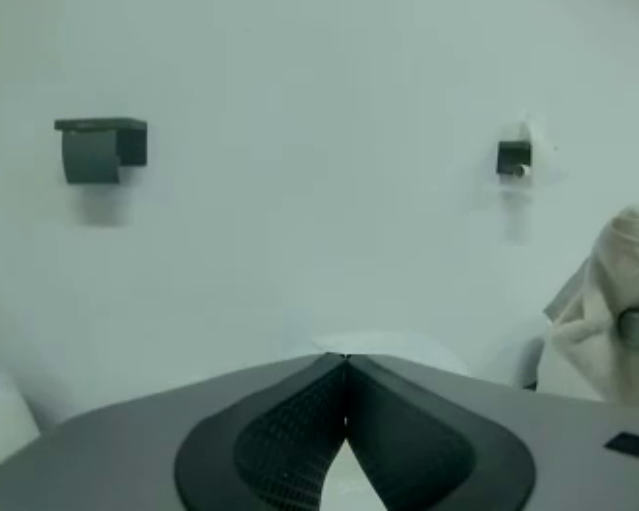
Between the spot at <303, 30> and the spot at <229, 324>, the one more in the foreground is the spot at <303, 30>.
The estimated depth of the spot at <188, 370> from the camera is 84.4 centimetres.
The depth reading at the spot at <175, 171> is 67.9 centimetres.
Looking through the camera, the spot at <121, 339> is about 78.4 centimetres away.
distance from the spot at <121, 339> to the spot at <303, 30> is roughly 99.7 centimetres
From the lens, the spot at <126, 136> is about 57.1 centimetres away.
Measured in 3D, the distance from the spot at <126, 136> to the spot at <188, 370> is 66.7 centimetres.
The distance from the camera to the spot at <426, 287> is 90.7 centimetres.
